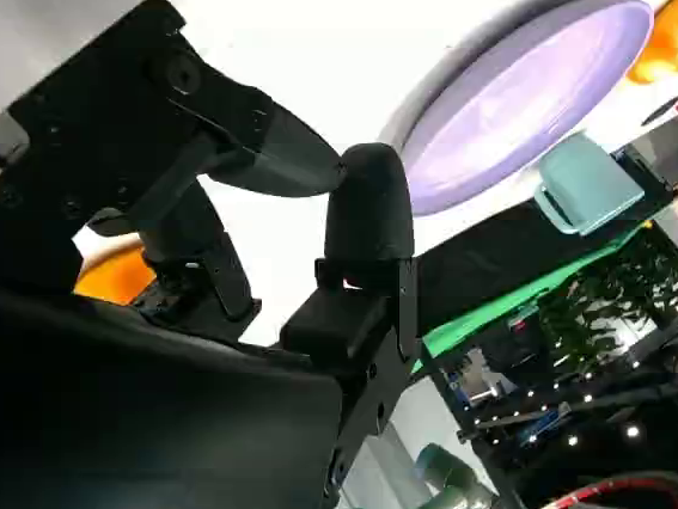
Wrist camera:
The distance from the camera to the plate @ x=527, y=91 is 335 millimetres.
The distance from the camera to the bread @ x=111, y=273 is 240 millimetres.
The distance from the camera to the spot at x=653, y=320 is 4002 millimetres.
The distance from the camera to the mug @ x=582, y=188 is 494 millimetres.
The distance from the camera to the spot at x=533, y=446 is 4790 millimetres.
